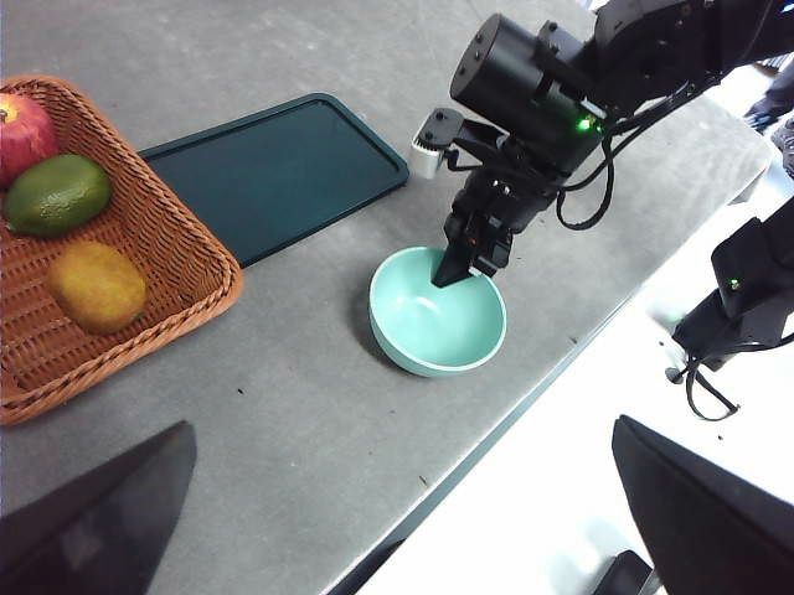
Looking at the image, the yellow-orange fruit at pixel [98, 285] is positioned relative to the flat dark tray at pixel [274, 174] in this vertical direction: down.
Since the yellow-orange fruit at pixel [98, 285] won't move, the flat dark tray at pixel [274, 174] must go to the left in the image to meet it.
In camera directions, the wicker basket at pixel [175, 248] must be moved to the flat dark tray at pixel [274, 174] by 0.049 m right, 0.088 m up and 0.130 m forward.
